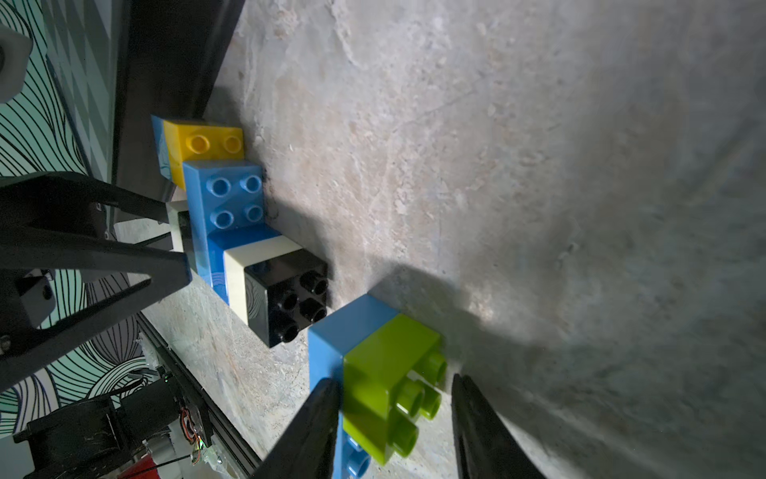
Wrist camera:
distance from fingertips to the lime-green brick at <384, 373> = 0.6 in.
